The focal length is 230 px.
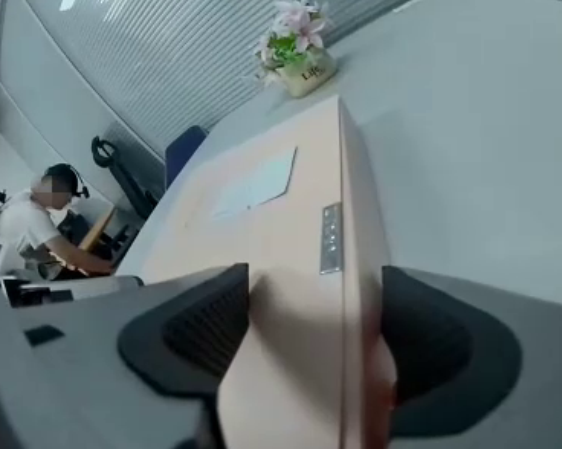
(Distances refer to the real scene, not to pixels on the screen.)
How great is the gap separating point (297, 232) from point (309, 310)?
3.8 centimetres

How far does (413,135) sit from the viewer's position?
179mm

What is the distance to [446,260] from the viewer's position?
0.386 feet

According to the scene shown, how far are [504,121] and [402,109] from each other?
0.112 meters

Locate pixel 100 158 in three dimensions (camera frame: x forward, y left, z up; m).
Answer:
(1.159, 1.071, 0.316)

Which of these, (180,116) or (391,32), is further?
(180,116)

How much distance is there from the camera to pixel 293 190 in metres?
0.131

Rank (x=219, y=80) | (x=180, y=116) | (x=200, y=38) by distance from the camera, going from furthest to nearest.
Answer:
(x=180, y=116) > (x=219, y=80) > (x=200, y=38)

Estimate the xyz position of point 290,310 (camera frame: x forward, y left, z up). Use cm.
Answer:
(10.5, -0.4, -3.8)

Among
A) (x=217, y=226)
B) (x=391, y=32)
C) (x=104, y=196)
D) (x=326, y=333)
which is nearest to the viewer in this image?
(x=326, y=333)

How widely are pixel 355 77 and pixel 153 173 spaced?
1.429 meters

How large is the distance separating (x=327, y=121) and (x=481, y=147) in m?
0.120

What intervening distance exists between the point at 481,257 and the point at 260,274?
0.120 metres

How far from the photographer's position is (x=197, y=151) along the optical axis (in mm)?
777

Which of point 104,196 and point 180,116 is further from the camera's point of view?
point 104,196

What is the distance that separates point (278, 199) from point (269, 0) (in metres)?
0.780

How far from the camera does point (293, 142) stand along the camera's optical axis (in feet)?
0.484

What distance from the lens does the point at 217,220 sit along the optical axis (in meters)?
0.156

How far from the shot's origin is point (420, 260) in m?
0.129

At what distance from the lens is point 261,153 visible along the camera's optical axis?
6.48 inches

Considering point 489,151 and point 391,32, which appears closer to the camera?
point 489,151

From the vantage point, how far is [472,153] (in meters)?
0.130

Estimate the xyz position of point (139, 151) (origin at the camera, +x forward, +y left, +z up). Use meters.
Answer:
(1.260, 0.867, 0.389)
